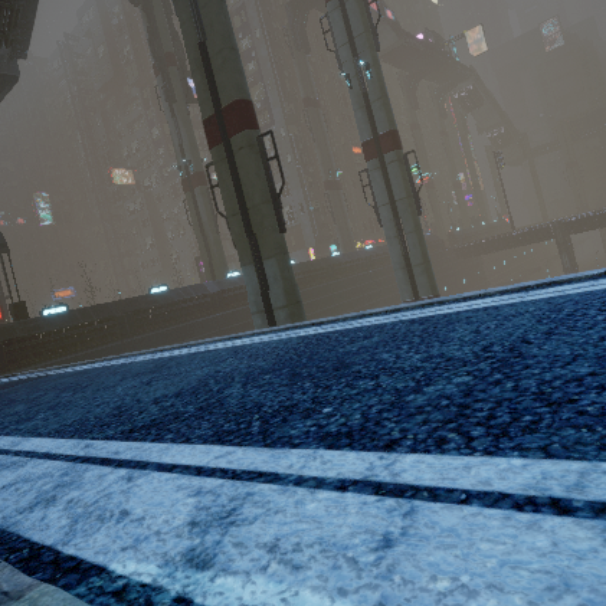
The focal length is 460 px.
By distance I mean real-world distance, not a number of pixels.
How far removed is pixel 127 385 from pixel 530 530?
499 centimetres

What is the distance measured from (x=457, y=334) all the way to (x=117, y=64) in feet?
268

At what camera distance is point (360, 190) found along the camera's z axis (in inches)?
2422

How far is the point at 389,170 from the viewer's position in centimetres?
2364

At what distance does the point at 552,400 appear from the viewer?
1630 millimetres

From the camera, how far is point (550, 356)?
2133mm

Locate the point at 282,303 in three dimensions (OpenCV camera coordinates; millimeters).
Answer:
(-609, -71, 15940)

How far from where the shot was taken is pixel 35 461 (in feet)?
9.84

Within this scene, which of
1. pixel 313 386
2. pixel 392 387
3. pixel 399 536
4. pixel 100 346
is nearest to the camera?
pixel 399 536

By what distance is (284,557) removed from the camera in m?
1.22

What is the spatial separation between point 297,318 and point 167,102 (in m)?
26.0

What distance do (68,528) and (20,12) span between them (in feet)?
88.1

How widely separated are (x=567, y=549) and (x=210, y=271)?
34.7 meters

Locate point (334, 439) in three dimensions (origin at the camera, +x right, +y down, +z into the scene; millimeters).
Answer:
(137, 537, 1896)

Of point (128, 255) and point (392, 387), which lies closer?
point (392, 387)

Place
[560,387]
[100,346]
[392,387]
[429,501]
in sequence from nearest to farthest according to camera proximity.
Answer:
[429,501] → [560,387] → [392,387] → [100,346]

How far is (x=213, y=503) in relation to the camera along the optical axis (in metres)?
1.65

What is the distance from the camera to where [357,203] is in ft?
204

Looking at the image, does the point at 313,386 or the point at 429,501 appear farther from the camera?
the point at 313,386

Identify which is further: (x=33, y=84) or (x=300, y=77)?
(x=33, y=84)

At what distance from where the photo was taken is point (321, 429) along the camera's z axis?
6.76 ft

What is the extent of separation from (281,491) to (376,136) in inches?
959

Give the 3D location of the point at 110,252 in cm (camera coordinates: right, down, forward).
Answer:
(-3069, -860, 7795)
